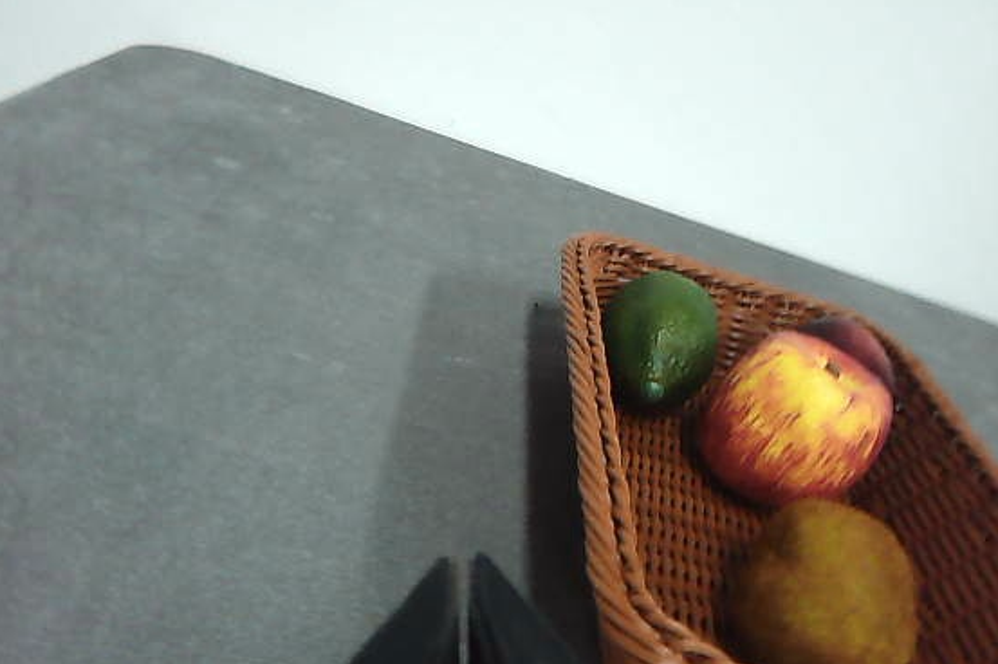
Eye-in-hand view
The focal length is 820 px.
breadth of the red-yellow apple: 2.6 inches.
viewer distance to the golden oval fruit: 10.1 inches.
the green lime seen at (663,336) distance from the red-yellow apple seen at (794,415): 2.7 inches.
